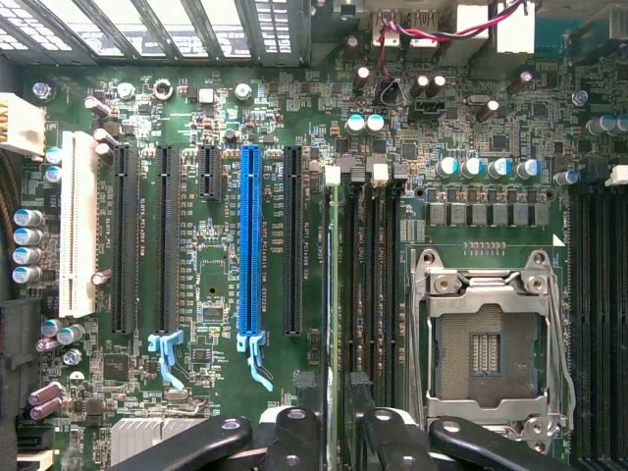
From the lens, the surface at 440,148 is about 8 inches away.
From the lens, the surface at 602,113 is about 8 inches away.
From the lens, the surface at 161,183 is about 7 inches away.
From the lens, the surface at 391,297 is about 8 inches away.
